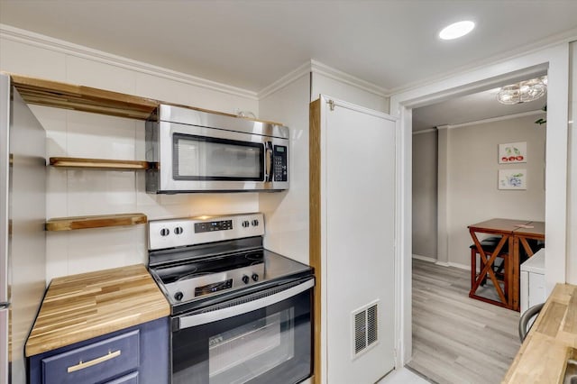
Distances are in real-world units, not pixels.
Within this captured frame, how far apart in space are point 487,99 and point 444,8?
2527mm

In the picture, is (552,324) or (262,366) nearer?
(552,324)

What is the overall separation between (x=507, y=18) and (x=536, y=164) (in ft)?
11.6

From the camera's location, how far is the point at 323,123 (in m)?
1.51

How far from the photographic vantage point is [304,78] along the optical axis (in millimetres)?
1662

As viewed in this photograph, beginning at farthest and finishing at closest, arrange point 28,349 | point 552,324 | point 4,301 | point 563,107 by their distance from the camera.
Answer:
point 563,107 → point 552,324 → point 28,349 → point 4,301

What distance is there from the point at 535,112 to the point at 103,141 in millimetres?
5085

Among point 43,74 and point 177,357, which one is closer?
point 177,357

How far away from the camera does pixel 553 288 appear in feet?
4.47

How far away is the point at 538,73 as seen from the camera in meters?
1.50

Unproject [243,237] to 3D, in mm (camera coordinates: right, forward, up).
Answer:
(-339, 1973, -345)

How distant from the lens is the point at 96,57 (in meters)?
1.48

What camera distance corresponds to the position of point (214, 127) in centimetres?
150

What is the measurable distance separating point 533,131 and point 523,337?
12.6 ft

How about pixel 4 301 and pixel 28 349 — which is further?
pixel 28 349

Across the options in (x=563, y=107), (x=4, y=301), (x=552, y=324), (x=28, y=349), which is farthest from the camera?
(x=563, y=107)

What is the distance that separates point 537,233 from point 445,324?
5.08ft

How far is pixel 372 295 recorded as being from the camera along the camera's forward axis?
1.82 metres

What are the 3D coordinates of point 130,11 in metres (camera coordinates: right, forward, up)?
(-0.70, 1.15, 0.80)

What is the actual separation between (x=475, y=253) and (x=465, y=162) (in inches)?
63.2

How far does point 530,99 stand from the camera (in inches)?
91.4

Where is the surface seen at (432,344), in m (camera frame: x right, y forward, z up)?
(1.30, 2.36, -1.38)

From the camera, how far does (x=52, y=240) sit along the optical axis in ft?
4.60
